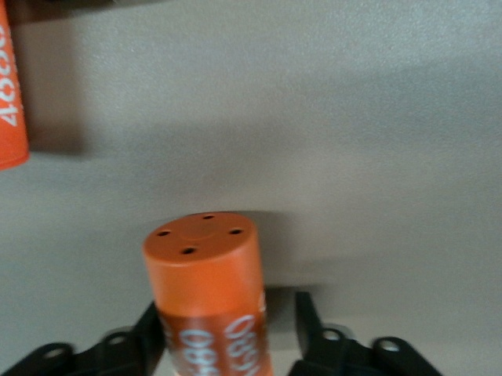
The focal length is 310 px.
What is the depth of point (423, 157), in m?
0.131
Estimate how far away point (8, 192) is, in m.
0.141
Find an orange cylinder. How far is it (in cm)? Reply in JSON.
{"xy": [201, 256], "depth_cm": 10.6}
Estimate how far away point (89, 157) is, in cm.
13.5
